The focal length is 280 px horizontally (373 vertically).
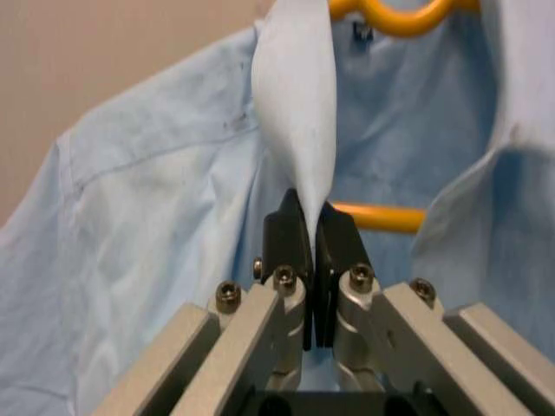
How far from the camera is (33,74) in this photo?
0.406 m

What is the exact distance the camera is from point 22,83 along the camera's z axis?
39.7cm

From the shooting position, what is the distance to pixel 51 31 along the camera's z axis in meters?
0.423

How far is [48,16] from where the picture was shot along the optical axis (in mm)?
419

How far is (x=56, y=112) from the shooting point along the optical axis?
0.425 m

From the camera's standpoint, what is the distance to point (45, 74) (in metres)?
0.417

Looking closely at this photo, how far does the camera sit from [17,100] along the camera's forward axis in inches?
15.48
